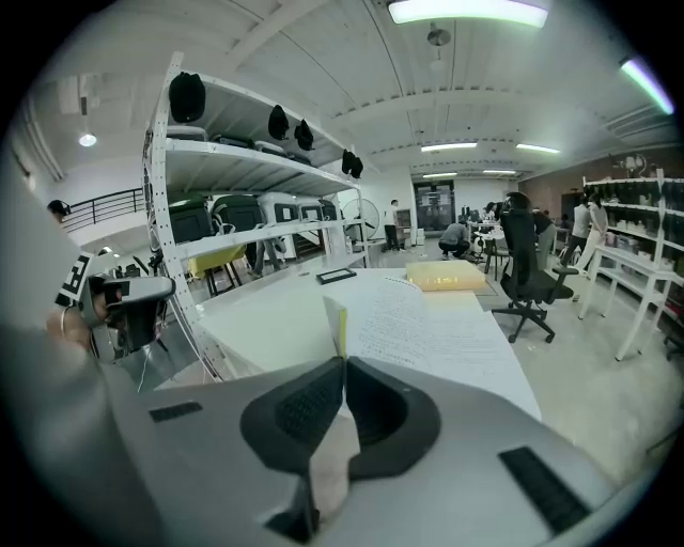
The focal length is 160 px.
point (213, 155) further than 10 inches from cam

Yes

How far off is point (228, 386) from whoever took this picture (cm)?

Somewhere near 5.9 centimetres.

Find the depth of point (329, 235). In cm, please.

The depth is 227.5 centimetres.

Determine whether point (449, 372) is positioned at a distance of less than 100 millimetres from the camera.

No

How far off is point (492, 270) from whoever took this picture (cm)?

It's roughly 215.9 centimetres from the lens.

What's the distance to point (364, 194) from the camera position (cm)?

470.5 centimetres.

